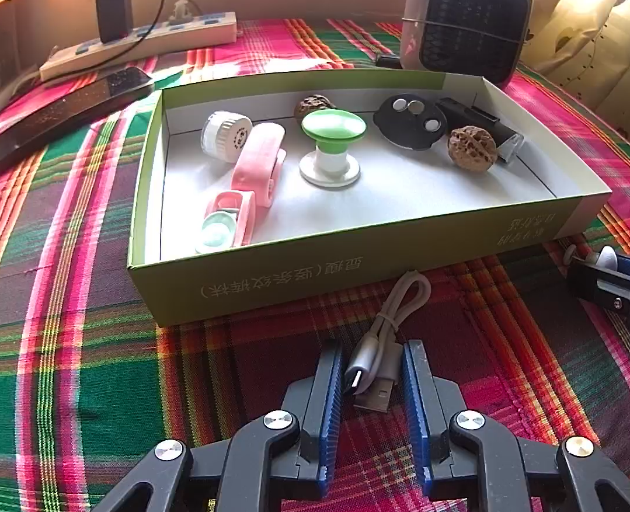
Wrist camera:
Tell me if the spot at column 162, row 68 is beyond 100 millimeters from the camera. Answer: yes
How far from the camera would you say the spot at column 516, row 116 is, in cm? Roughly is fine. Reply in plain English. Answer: Along the camera's viewing axis, the spot at column 516, row 116 is 22 centimeters out.
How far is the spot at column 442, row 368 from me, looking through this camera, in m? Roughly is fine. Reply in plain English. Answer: Along the camera's viewing axis, the spot at column 442, row 368 is 0.13 meters out.
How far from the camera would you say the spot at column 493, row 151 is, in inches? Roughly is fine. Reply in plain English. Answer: Measured from the camera, the spot at column 493, row 151 is 7 inches away.
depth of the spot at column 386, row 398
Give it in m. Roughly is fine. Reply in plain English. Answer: The z-distance from the camera to the spot at column 386, row 398 is 0.11 meters.
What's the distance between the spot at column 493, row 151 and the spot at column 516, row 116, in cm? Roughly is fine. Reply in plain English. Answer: The spot at column 493, row 151 and the spot at column 516, row 116 sit about 6 centimeters from each other.
